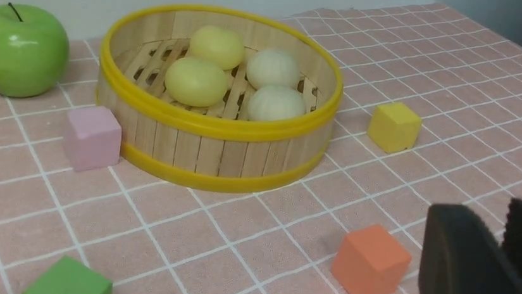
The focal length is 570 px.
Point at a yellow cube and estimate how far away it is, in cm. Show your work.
Pixel: (393, 128)
Endpoints: (374, 111), (413, 144)
Apparent span = √((413 − 374)² + (144 − 111)²) = 51 px
Physical span ≈ 5.1 cm
Distance from the camera = focal length × physical span / apparent span = 570 × 5.1 / 51 = 57.0 cm
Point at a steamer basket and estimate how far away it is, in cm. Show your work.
Pixel: (211, 151)
Endpoints: (99, 76), (333, 123)
Apparent span = √((333 − 99)² + (123 − 76)²) = 239 px
Physical span ≈ 19.6 cm
Distance from the camera = focal length × physical span / apparent span = 570 × 19.6 / 239 = 46.7 cm
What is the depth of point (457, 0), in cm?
97.8
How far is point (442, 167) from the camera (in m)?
0.567
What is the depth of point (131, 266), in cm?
37.0
